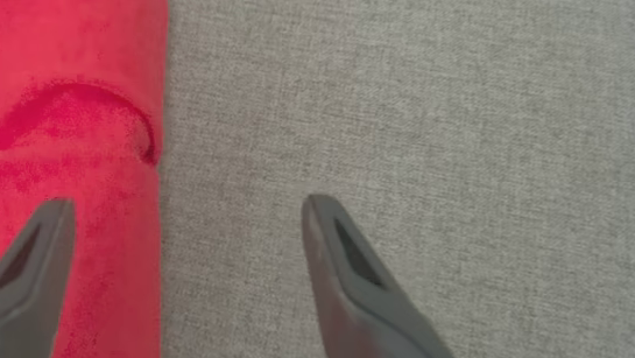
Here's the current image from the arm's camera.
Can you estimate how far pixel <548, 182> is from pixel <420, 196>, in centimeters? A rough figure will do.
I get 4cm.
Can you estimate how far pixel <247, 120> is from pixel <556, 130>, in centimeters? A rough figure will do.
I get 9cm.
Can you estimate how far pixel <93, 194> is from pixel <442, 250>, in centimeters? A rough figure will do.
I get 10cm.
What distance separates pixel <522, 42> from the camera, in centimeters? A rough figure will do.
It's roughly 19cm from the lens.
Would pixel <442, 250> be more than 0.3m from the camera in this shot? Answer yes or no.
No.
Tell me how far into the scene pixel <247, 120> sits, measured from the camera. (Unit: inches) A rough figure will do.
Roughly 7in from the viewpoint.
